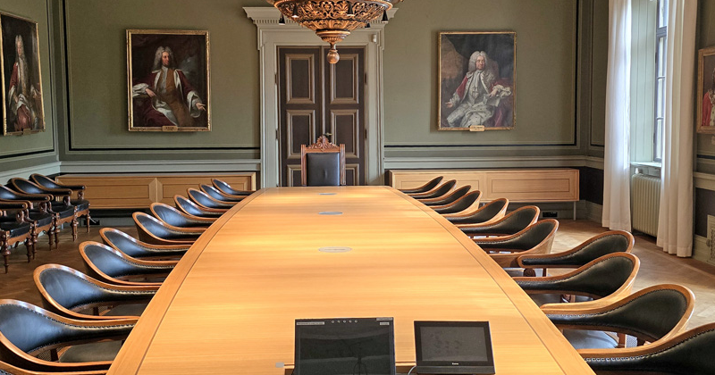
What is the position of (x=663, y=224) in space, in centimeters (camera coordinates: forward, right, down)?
(677, 300, 36)

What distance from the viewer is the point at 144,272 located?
11.1ft

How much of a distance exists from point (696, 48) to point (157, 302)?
5.76 meters

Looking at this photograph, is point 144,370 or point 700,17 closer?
point 144,370

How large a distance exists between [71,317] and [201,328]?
66 centimetres

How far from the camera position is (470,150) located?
900cm

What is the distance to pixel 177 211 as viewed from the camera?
188 inches

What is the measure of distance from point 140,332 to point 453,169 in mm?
7259

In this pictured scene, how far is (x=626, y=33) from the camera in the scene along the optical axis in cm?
767

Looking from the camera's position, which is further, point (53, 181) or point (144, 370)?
point (53, 181)

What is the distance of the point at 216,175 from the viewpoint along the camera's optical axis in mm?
8724

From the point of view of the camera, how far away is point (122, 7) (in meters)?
8.45

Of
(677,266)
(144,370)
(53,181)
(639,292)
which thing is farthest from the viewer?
(53,181)

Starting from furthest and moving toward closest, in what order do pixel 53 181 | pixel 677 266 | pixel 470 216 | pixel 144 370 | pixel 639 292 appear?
pixel 53 181 → pixel 677 266 → pixel 470 216 → pixel 639 292 → pixel 144 370

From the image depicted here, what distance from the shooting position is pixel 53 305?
8.22ft

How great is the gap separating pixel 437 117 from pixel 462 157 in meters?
0.62

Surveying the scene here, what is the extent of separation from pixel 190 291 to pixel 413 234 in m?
1.48

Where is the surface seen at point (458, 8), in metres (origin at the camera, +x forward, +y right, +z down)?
(8.79, 1.29, -2.30)

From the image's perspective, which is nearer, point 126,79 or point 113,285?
point 113,285

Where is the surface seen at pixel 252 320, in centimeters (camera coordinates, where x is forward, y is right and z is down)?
(213, -33, 41)

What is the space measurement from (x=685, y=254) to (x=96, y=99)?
22.6 ft

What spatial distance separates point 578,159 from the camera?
9038 mm

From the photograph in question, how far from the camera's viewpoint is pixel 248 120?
8.74m
